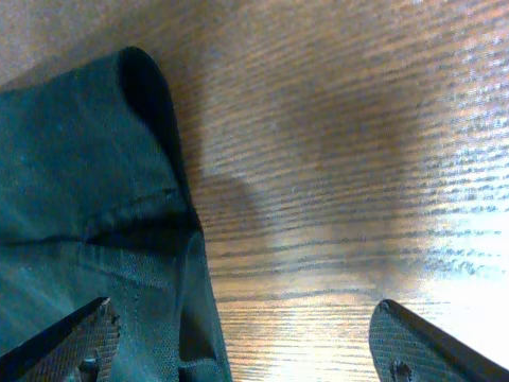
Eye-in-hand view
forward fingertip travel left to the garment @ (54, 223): 2.6 in
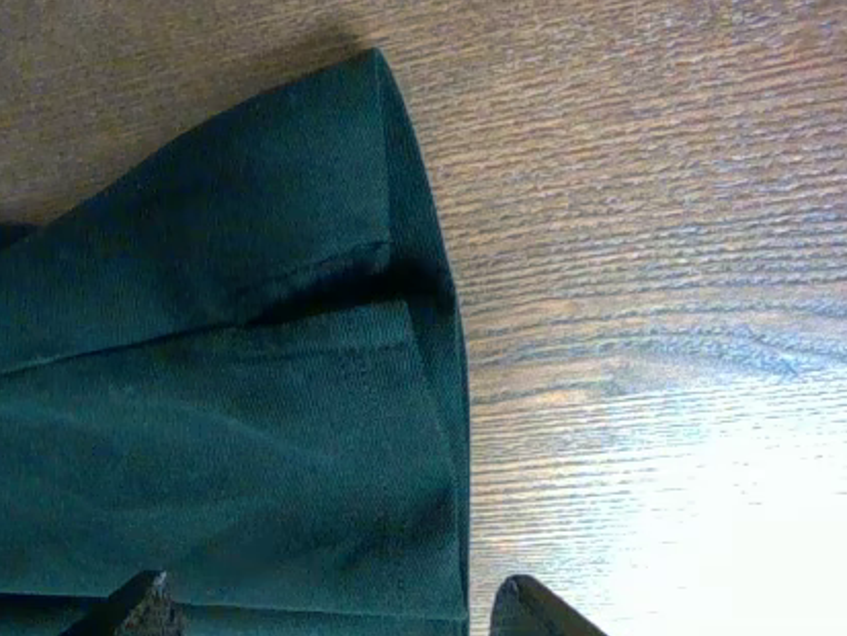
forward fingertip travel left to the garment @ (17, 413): 4.3 in
